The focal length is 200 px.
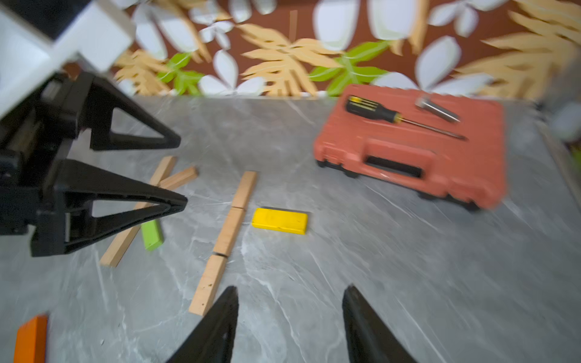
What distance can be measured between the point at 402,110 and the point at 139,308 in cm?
52.5

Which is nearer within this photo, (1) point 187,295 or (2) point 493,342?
(2) point 493,342

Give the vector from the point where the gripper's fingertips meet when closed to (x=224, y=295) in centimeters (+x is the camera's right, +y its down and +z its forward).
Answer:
(-2.8, -0.6, -1.1)

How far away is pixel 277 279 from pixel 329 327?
0.292 ft

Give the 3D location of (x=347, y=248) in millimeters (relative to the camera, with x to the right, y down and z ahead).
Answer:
(88, 96, 308)

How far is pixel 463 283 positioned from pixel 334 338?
0.581 ft

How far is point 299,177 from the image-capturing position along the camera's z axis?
0.40 meters

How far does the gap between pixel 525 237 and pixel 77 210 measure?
476 millimetres

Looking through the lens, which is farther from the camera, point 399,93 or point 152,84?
point 152,84

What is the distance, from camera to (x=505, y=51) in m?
0.38

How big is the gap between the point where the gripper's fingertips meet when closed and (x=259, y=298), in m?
0.23

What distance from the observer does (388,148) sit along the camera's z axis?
1.078ft

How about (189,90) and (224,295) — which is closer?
(224,295)

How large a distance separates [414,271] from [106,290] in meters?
0.48

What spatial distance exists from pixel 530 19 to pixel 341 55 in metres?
0.31

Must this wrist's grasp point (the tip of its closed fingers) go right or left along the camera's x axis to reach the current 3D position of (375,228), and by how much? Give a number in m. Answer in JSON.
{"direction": "right", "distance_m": 0.134}

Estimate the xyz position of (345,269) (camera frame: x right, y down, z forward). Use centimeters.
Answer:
(8.1, 11.9, 29.3)

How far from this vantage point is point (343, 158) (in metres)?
0.35

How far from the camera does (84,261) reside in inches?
14.72

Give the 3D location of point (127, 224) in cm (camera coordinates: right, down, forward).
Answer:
(-12.5, 3.1, 15.7)

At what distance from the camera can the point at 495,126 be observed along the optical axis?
311 mm

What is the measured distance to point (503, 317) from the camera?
236mm

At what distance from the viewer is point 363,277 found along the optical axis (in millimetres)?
284

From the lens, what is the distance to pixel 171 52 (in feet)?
1.89

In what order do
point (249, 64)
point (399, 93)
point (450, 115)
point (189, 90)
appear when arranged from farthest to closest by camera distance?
point (189, 90) > point (249, 64) > point (399, 93) > point (450, 115)

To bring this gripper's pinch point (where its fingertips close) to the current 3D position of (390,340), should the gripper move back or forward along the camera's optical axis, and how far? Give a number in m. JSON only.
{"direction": "back", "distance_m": 0.032}

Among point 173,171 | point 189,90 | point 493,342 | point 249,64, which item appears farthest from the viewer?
point 189,90
